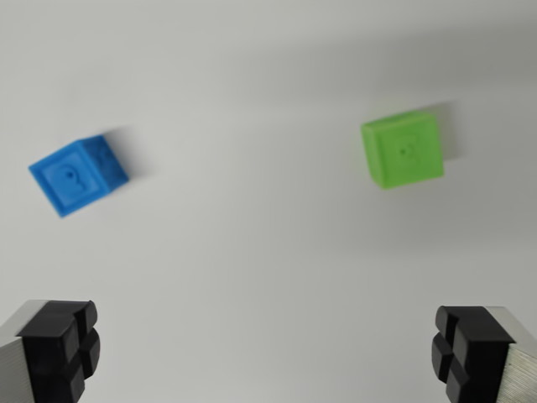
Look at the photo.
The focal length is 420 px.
**Grasp planning: width of the blue cube at column 78, row 175? (Unit: cm) Just the number.**
7.3

**Given the green cube at column 403, row 149 and the white table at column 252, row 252, return the one farther from the camera.**
white table

**Range to the blue cube at column 78, row 175? (Unit: cm) Just the number.**
38.3

